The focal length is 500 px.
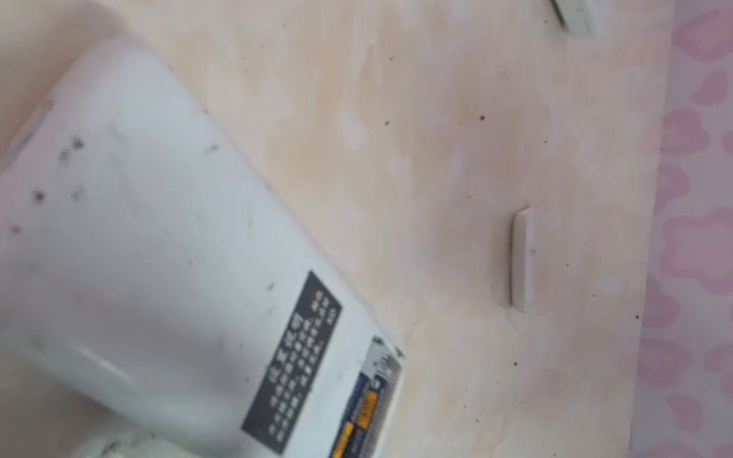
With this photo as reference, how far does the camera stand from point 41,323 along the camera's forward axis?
0.212ft

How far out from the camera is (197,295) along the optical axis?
8.9cm

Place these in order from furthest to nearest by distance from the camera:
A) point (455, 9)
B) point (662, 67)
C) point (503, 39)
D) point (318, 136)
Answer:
point (662, 67)
point (503, 39)
point (455, 9)
point (318, 136)

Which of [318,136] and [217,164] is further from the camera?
[318,136]

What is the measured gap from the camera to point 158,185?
3.18 inches

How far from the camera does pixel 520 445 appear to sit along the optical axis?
33.2 centimetres

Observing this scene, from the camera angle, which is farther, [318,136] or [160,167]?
[318,136]

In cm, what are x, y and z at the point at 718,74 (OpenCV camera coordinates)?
(38.3, -16.7, 72.2)

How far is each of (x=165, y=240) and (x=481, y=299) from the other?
20.2 cm

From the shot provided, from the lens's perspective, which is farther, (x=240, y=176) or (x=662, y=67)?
(x=662, y=67)

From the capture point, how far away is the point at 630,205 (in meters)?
0.56

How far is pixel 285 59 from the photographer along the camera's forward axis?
0.434 ft

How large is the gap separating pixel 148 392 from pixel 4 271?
0.03 m

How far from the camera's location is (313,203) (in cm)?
14.7

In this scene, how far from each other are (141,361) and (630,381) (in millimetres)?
642

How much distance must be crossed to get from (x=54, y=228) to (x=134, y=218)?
0.01 metres

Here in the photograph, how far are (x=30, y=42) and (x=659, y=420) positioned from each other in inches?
30.51

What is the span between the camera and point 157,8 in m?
0.10

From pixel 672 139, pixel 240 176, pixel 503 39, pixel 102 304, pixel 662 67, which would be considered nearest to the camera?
pixel 102 304

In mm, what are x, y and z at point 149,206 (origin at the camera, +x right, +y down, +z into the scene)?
(-37, -4, 79)

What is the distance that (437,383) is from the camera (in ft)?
0.75

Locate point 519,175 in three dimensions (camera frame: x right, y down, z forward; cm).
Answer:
(7.4, -2.6, 29.5)

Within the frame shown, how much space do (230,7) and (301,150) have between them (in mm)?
42
